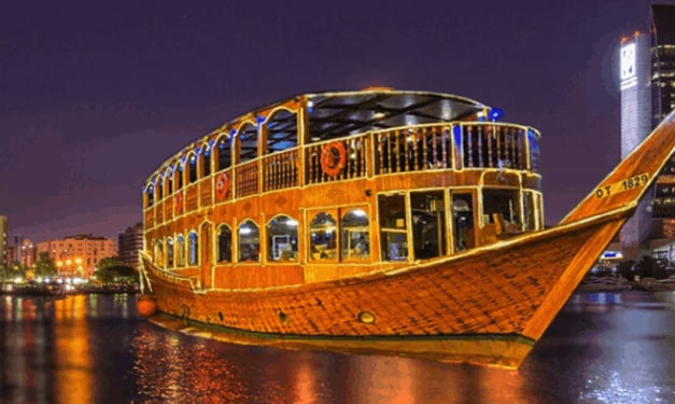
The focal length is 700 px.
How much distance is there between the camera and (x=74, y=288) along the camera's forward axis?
70.1 metres

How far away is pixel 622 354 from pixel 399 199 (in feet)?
22.5

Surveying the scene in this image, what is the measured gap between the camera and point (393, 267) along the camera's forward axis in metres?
11.4

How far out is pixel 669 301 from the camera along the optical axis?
132 ft

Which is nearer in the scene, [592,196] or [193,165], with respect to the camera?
[592,196]

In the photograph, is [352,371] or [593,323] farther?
[593,323]

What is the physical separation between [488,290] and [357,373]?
2824 mm

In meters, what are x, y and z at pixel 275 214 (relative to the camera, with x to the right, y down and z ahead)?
(-1.24, 0.26, 13.98)

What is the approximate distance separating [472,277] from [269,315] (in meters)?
5.02

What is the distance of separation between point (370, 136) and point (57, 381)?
6.89 metres

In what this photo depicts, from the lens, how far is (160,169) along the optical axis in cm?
2291

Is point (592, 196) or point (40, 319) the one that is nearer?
point (592, 196)

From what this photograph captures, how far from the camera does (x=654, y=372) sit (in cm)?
1305

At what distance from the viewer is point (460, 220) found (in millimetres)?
12750

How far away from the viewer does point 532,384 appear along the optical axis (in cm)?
1120

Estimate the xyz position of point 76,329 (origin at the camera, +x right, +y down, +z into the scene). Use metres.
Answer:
(-8.88, 4.33, 24.02)

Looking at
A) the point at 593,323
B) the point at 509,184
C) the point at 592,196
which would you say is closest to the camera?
the point at 592,196

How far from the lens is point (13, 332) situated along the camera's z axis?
908 inches

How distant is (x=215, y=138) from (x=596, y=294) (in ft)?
136

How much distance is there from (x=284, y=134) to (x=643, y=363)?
984 centimetres

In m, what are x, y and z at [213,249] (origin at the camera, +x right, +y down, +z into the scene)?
(-2.96, 1.13, 16.86)

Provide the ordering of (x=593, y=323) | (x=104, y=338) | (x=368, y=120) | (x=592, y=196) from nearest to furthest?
(x=592, y=196) → (x=368, y=120) → (x=104, y=338) → (x=593, y=323)

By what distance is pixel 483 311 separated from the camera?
34.4ft
